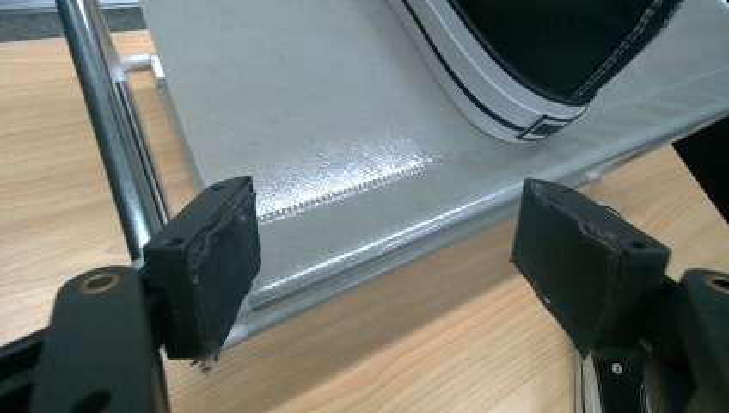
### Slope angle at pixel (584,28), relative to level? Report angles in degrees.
78

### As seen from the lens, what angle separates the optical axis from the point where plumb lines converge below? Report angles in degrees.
27

